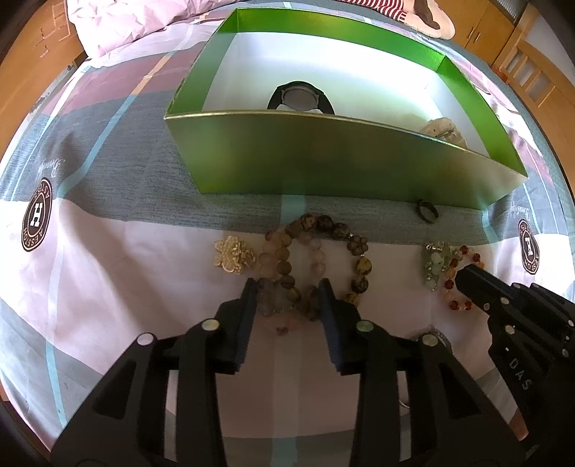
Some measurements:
To bring the green box @ (323, 161) to the gold charm, is the motion to the right or to the left in the image?
=> left
In terms of width, is the gold charm larger than 1.1 centimeters?
=> yes
In this photo, which way must the black watch travel vertically to reach the gold charm: up or down?
=> down
